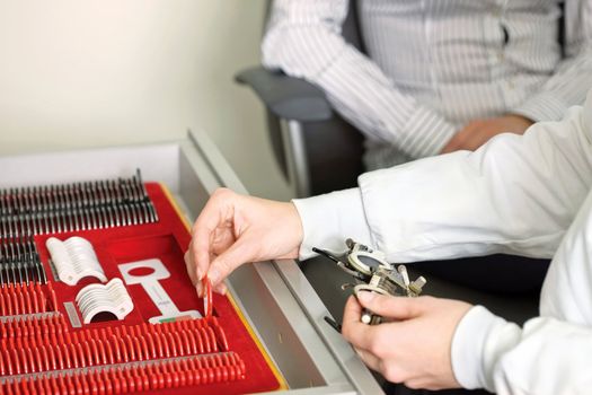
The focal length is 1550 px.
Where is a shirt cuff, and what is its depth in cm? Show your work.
Pixel: (480, 347)
Endpoints: (466, 387), (492, 313)
Span in the image = √((492 - 466)² + (387 - 313)²) = 78 px
Physical span ≈ 7.5 cm
Distance from the camera = focal length · physical span / span in the image = 1550 · 7.5 / 78 = 149.0 cm
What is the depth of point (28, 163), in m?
1.991
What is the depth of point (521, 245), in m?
1.759
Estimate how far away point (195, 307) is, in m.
1.688
